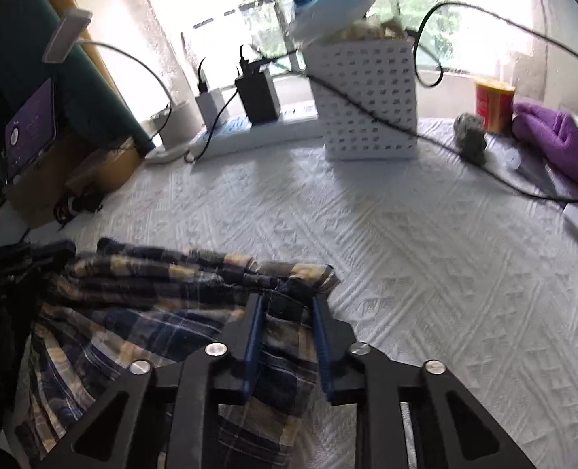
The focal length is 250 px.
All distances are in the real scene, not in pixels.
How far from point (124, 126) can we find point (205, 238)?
33.6 cm

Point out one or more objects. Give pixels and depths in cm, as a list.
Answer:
- pants [147, 286]: 14.7 cm

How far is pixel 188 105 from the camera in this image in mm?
346

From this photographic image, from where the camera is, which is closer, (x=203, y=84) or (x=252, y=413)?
(x=252, y=413)

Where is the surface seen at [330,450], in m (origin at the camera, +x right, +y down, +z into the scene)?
(0.020, 0.102, 0.083)

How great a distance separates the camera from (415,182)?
18.7cm

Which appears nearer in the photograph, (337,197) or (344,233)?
(344,233)

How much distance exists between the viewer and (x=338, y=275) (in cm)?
15.1

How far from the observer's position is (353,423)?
0.299ft

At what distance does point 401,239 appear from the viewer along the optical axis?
0.15 meters

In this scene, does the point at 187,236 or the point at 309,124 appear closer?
the point at 187,236

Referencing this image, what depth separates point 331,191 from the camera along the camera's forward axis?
20.6 centimetres

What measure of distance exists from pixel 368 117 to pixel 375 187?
63 millimetres

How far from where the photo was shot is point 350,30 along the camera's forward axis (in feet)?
0.47

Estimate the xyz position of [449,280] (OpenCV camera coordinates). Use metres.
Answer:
(0.096, 0.027, 0.125)

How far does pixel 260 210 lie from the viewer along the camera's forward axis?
214 millimetres

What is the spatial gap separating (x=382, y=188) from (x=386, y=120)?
6.2 cm

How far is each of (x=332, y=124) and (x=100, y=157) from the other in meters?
0.40
